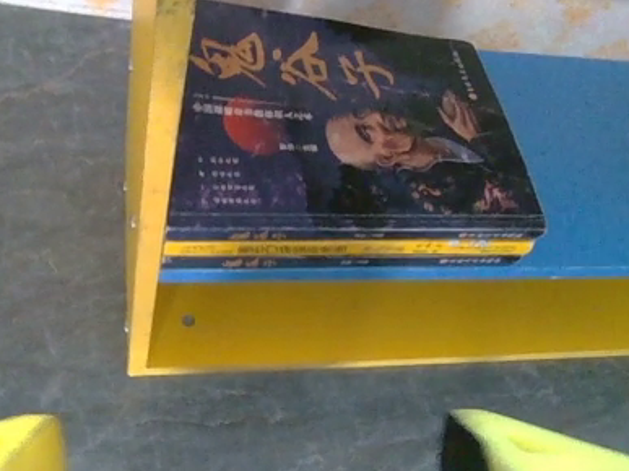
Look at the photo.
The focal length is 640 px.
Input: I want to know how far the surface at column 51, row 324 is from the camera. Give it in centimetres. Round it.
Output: 44 cm
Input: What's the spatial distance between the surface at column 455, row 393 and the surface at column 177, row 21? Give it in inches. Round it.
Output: 15 in
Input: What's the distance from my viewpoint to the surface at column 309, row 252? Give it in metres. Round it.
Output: 0.34 m
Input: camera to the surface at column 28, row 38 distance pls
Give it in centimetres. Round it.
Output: 59 cm
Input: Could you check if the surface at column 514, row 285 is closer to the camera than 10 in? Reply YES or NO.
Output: NO
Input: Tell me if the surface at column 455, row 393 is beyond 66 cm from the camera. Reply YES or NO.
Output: NO
